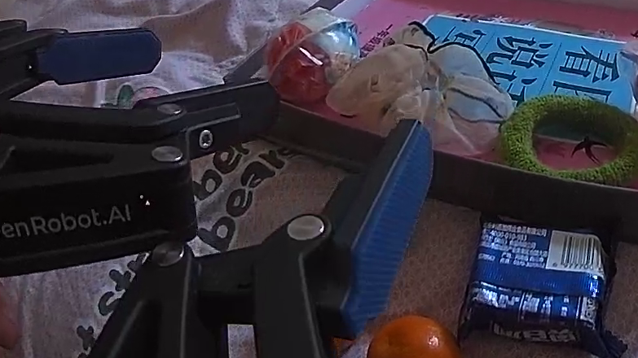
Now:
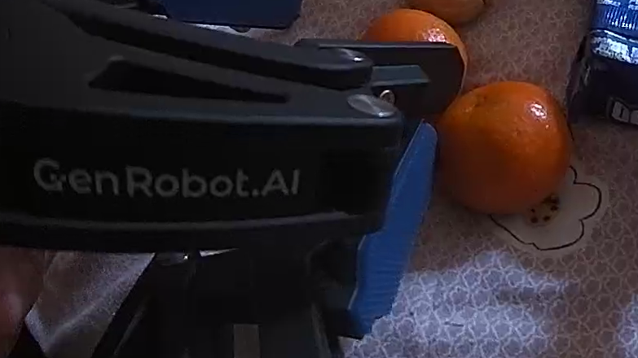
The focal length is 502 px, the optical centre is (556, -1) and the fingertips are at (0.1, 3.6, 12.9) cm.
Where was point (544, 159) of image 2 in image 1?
out of view
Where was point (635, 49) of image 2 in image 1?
[502, 296]
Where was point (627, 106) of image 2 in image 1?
[502, 327]
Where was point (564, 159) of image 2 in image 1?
out of view
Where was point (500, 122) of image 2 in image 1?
out of view
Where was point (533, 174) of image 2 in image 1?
out of view
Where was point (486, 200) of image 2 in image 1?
out of view
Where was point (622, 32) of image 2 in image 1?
[494, 283]
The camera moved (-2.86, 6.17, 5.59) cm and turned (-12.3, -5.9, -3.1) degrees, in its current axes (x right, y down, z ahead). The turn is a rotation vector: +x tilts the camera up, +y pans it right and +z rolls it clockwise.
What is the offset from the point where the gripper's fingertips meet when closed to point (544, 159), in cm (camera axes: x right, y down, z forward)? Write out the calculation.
Same point in image 1: out of view, so can't triangulate
Depth ≈ 11.8 cm
Right of the camera = (x − centre x) × depth ÷ focal length = (544 − 556) × 11.8 ÷ 502 = -0.3 cm
Down from the camera = (y − centre y) × depth ÷ focal length = (159 − (-1)) × 11.8 ÷ 502 = 3.8 cm
From the fingertips = (right, down, depth) − fingertips = (-0.3, 3.8, 11.8) − (0.1, 3.6, 12.9) = (-0.4, 0.2, -1.1) cm
If I closed now, would that point be between the fingertips? yes
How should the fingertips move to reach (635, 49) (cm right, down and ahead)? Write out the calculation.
Same point in image 1: (502, 296)
Lens distortion: too large to triangulate
Depth ≈ 13.3 cm
Right of the camera = (x − centre x) × depth ÷ focal length = (635 − 556) × 13.3 ÷ 502 = 2.1 cm
Down from the camera = (y − centre y) × depth ÷ focal length = (49 − (-1)) × 13.3 ÷ 502 = 1.3 cm
From the fingertips = (right, down, depth) − fingertips = (2.1, 1.3, 13.3) − (0.1, 3.6, 12.9) = (2.0, -2.3, 0.4) cm
If I closed now, would that point be between the fingertips? no
